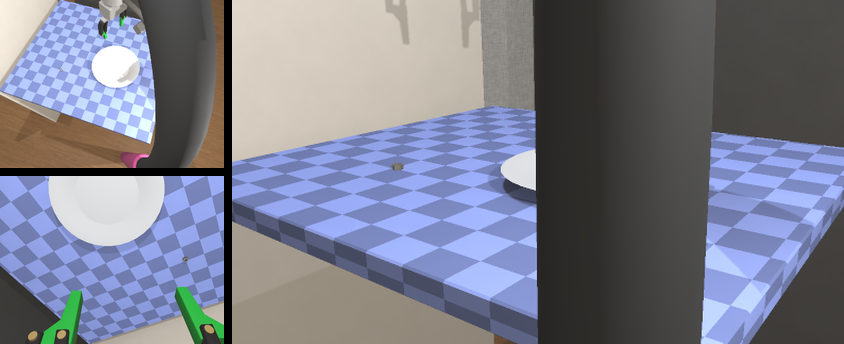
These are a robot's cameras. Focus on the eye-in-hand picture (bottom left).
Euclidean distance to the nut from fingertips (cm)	37
